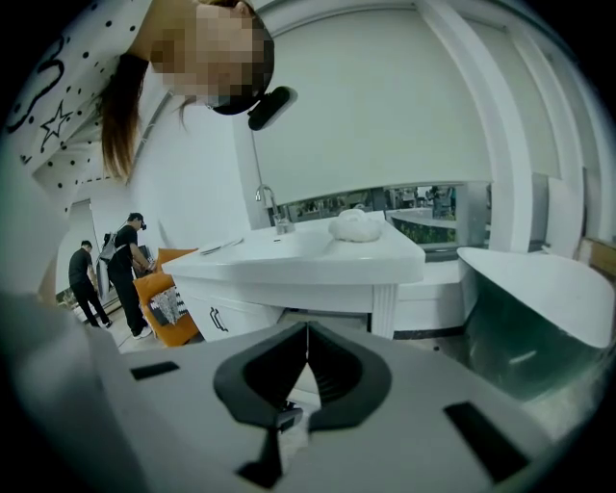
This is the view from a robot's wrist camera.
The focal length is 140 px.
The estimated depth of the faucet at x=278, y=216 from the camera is 0.726 meters.
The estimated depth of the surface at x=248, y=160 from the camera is 0.868 meters.
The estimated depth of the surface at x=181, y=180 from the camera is 0.995 meters.
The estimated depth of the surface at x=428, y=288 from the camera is 0.640 meters.
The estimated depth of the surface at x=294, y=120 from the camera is 0.754 meters.
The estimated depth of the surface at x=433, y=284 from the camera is 0.627 meters.
